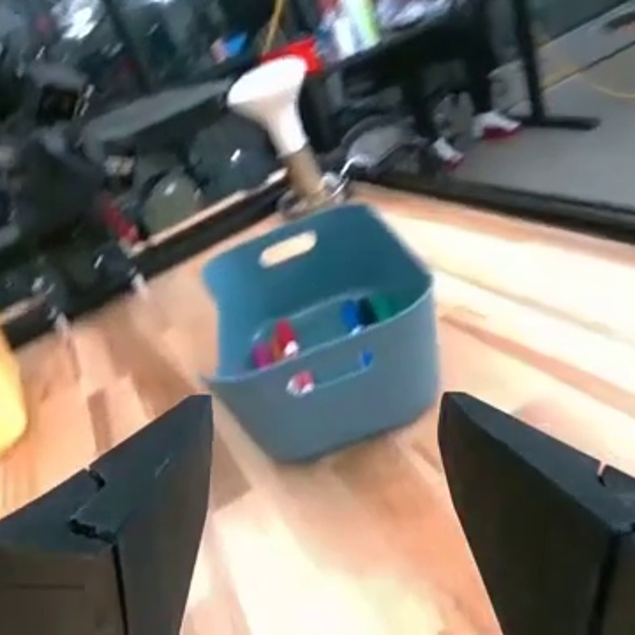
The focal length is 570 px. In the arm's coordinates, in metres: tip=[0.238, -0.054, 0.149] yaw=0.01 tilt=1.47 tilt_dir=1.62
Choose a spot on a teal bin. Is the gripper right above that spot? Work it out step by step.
Teal bin: pixel (371, 367)
Going straight down, the gripper lands: below the picture
Offset right in the picture ≈ -0.001 m
Offset up in the picture ≈ 0.174 m
Picture right, in the arm's axes = (cos(yaw), sin(yaw)) = (cos(0.01), sin(0.01)) = (1.000, 0.010)
Picture up, in the arm's axes = (-sin(yaw), cos(yaw)) = (-0.010, 1.000)
Move = offset right × picture right + offset up × picture up = -0.001 × (1.000, 0.010) + 0.174 × (-0.010, 1.000) = (-0.003, 0.174) m
New position = tip + move = (0.238, -0.054) + (-0.003, 0.174) = (0.235, 0.120) m
Length of the move = √((-0.003)² + 0.174²) = 0.174 m
Lined up (within 0.02 m)? 0.174 ≥ 0.02, so no
